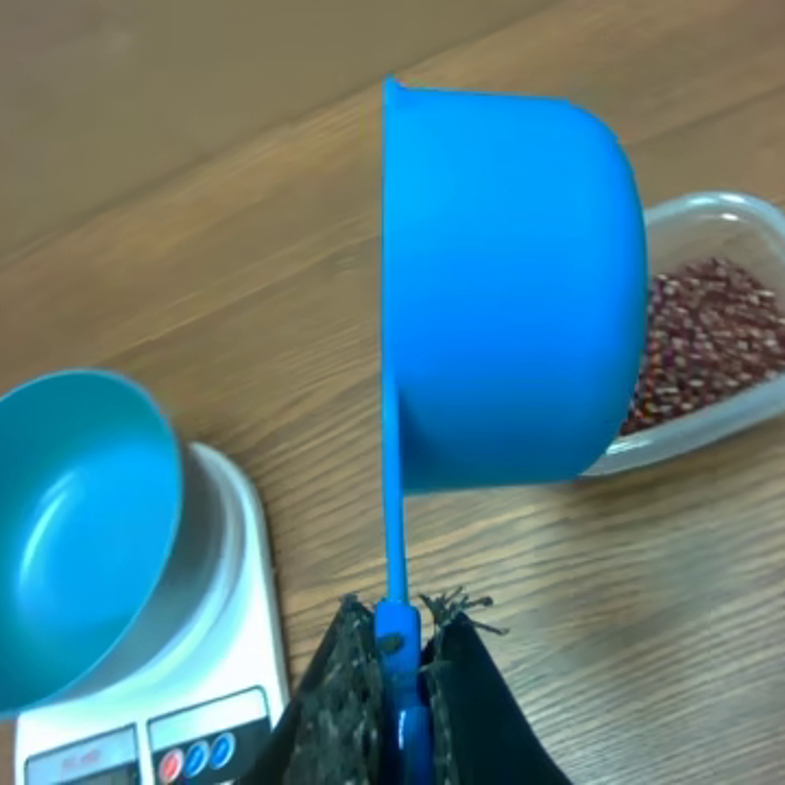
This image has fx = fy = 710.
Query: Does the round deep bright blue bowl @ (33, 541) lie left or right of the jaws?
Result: left
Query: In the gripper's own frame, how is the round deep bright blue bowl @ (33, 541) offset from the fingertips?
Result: 22.6 centimeters left / 17.7 centimeters down / 25.8 centimeters forward
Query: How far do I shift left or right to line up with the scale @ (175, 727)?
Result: 12.7 centimeters left
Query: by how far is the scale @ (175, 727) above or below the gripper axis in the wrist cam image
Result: 23.4 centimeters down
